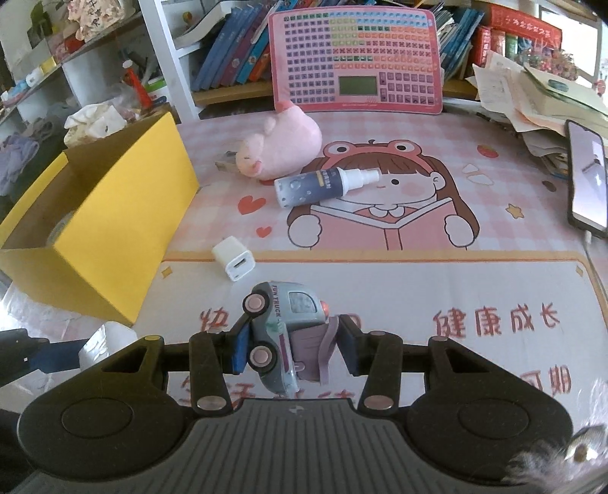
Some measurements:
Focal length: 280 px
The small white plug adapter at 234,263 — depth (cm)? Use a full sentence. Along the camera's viewing axis, the small white plug adapter at 234,263 is 24.8 centimetres out.
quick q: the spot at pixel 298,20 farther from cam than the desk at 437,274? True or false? True.
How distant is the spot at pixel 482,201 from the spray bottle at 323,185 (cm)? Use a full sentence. A straight line from the spray bottle at 323,185 to the spot at pixel 482,201 would be 19.5 centimetres long.
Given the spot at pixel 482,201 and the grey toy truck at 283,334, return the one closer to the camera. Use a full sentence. Of the grey toy truck at 283,334 and the spot at pixel 482,201, the one nearer the lens is the grey toy truck at 283,334.
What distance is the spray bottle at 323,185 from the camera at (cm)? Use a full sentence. From the viewpoint of this photo, the spray bottle at 323,185 is 29.3 centimetres away.
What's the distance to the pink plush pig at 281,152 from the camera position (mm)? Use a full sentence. The pink plush pig at 281,152 has a depth from the camera of 315 millimetres.
